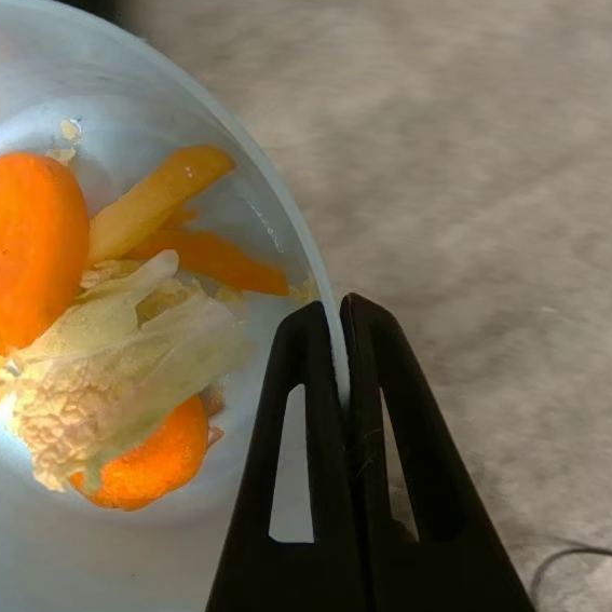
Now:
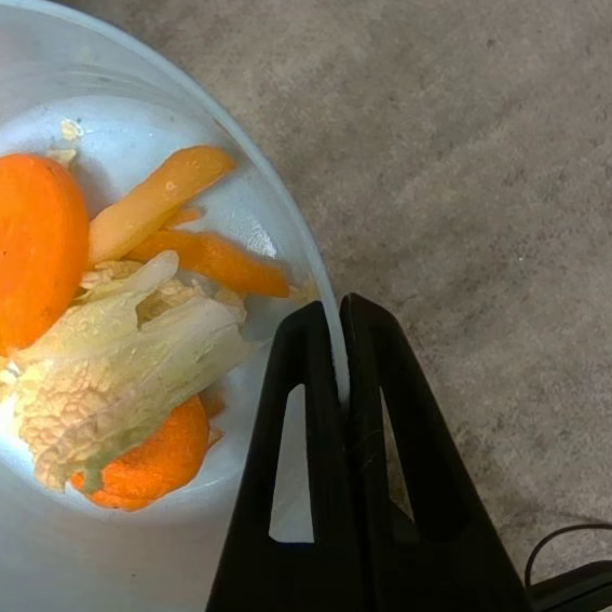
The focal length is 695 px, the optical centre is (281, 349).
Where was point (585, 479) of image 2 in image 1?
[576, 508]
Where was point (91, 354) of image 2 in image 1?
moved
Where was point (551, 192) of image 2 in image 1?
[583, 249]
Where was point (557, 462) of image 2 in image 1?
[554, 492]
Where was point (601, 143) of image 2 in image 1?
out of view
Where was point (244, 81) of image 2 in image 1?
[301, 110]
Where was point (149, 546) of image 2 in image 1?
moved
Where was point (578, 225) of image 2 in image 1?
[603, 281]
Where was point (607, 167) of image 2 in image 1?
out of view
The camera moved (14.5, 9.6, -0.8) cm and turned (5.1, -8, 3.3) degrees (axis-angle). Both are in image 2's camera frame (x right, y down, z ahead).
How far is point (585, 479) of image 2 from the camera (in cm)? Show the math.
Match in image 1: (576, 508)
Lens distortion: small
With the camera's turn undone = (576, 508) rotated by (-5.1, 8, -3.3) degrees = (720, 567)
Disparity in x = 720 - 585 = 135 px
Pixels from centre = 720 - 281 = 439 px
Depth = (focal length * move right - pixels from centre * move ahead) / disparity = (695 * 14.5 - 439 * (-0.8)) / 135 = (10077.5 - (-351.2)) / 135 = 10428.7 / 135 = 77.2 cm
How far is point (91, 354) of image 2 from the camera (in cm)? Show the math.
Match in image 1: it moved, so can't triangulate
Estimated depth: about 13.8 cm
